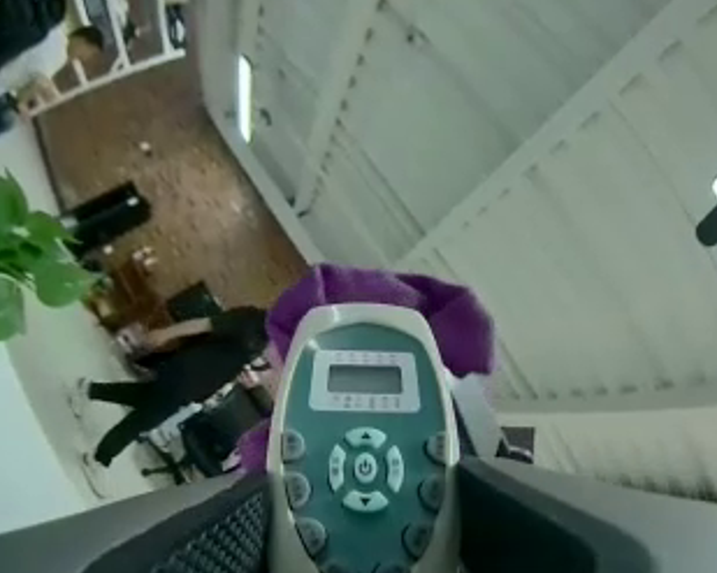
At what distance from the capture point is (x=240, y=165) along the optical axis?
464.5cm

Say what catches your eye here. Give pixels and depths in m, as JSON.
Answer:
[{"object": "grey oval remote control", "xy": [363, 483], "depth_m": 0.102}]

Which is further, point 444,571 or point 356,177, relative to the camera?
point 356,177

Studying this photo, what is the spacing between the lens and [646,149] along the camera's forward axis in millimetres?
1346

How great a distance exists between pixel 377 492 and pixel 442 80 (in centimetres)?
255.6

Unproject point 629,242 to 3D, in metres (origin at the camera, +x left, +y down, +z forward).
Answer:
(-1.489, -0.247, 1.634)

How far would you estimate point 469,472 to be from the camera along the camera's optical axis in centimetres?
9.9

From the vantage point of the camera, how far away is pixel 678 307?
1534mm

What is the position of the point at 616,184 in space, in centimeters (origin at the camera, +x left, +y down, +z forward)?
(-134.5, -54.1, 155.5)

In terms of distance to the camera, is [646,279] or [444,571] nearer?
[444,571]

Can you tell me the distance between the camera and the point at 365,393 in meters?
0.115

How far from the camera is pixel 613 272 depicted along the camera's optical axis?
1792mm

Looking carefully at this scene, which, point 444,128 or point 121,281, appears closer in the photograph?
point 444,128

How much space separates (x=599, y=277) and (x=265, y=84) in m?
4.175

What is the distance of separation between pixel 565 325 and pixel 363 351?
2.604m

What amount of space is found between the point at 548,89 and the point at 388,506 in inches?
84.79

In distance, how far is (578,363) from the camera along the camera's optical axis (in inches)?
90.61

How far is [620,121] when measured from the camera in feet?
4.520
